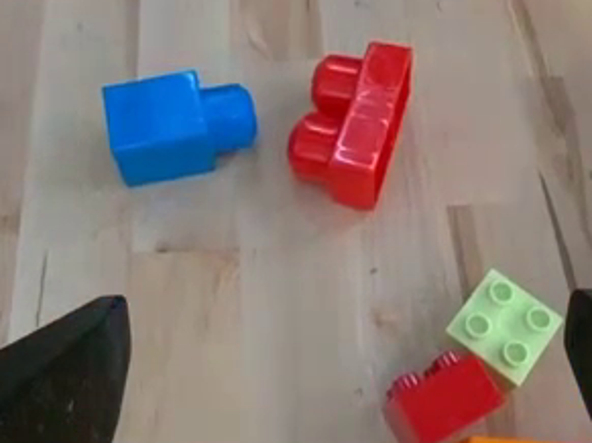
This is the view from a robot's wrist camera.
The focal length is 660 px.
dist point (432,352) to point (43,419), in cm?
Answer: Around 20 cm
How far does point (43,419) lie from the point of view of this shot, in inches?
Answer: Around 3 in
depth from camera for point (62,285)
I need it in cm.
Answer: Around 26 cm
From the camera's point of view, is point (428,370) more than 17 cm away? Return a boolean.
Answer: True
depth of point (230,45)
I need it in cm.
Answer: Around 31 cm
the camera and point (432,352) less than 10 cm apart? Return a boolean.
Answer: False
